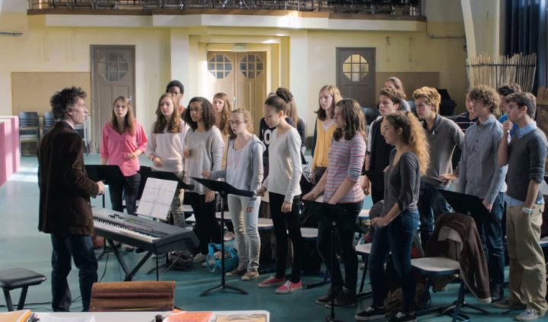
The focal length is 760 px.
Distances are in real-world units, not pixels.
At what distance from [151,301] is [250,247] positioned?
3.05m

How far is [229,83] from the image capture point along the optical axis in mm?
19438

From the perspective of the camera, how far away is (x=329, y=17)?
62.3ft

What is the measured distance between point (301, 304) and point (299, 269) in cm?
47

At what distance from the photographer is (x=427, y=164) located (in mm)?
5711

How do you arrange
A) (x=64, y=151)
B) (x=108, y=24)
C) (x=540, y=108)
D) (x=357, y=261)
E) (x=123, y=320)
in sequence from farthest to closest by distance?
(x=108, y=24) > (x=540, y=108) > (x=357, y=261) > (x=64, y=151) > (x=123, y=320)

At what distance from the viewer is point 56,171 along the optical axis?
5281 mm

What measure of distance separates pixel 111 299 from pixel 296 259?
115 inches

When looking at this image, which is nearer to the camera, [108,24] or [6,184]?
[6,184]

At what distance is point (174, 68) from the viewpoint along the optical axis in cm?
1852

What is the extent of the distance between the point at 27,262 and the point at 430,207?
13.8 ft

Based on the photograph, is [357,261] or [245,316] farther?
[357,261]

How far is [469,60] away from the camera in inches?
575

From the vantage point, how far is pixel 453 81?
20.1m

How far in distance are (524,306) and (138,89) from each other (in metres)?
14.0

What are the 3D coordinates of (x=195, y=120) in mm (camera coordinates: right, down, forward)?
(-763, -395, 7418)

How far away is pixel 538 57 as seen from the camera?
14.1m

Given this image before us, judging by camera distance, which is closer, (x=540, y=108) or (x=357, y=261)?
(x=357, y=261)

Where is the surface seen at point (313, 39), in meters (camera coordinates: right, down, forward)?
(1.03, -3.11, 19.47)

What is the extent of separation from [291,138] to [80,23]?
12.7m

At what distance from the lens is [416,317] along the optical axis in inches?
236

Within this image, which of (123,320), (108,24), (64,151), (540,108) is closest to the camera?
(123,320)

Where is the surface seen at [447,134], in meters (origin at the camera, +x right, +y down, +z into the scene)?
(1.55, -0.24, 6.78)
